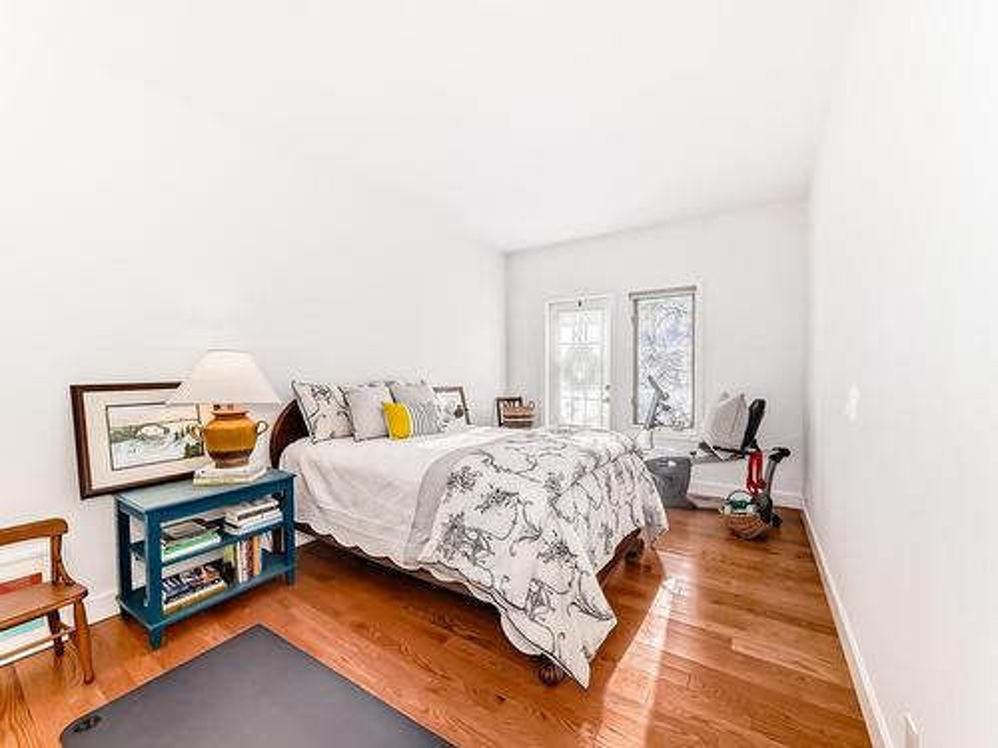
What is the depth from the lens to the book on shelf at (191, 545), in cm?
200.6
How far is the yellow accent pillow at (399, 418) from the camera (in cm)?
291.0
